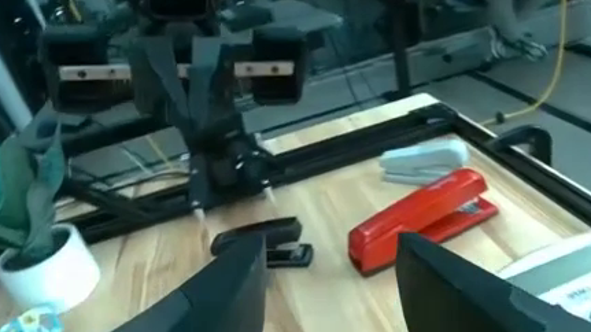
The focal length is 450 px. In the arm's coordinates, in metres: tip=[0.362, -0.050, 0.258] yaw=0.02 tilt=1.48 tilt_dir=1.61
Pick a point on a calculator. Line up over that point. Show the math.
Calculator: at (580, 275)
Where the gripper would land: below the image
Offset right in the image: about 0.186 m
Offset up in the image: about 0.205 m
Image right, in the arm's axes = (cos(yaw), sin(yaw)) = (cos(0.02), sin(0.02)) = (1.000, 0.020)
Image up, in the arm's axes = (-sin(yaw), cos(yaw)) = (-0.020, 1.000)
Move = offset right * image right + offset up * image up = 0.186 * (1.000, 0.020) + 0.205 * (-0.020, 1.000) = (0.182, 0.209) m
New position = tip + move = (0.362, -0.050) + (0.182, 0.209) = (0.544, 0.159) m
Distance to move = sqrt(0.182^2 + 0.209^2) = 0.277 m
Already lined up (within 0.02 m)? 0.277 >= 0.02, so no
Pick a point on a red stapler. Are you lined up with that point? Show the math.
Red stapler: at (443, 207)
Where the gripper would land: below the image
Offset right in the image: about 0.107 m
Offset up in the image: about 0.324 m
Image right, in the arm's axes = (cos(yaw), sin(yaw)) = (cos(0.02), sin(0.02)) = (1.000, 0.020)
Image up, in the arm's axes = (-sin(yaw), cos(yaw)) = (-0.020, 1.000)
Move = offset right * image right + offset up * image up = 0.107 * (1.000, 0.020) + 0.324 * (-0.020, 1.000) = (0.101, 0.326) m
New position = tip + move = (0.362, -0.050) + (0.101, 0.326) = (0.463, 0.276) m
Distance to move = sqrt(0.101^2 + 0.326^2) = 0.341 m
Lined up (within 0.02 m)? 0.341 >= 0.02, so no
